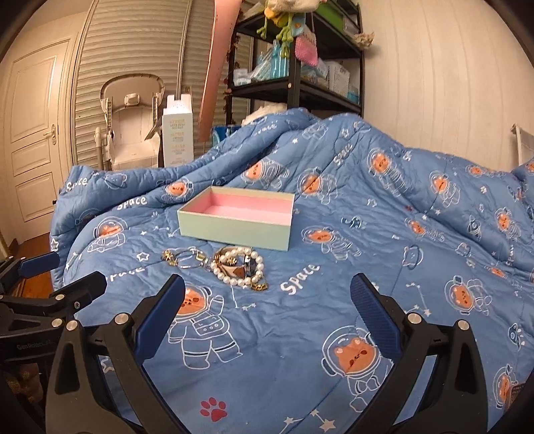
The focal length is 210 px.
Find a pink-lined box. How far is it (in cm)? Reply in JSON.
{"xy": [223, 205], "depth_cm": 48.3}
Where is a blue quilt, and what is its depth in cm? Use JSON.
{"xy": [440, 229], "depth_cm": 38.4}
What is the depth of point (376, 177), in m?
0.471
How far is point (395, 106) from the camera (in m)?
1.030
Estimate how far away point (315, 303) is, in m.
0.228
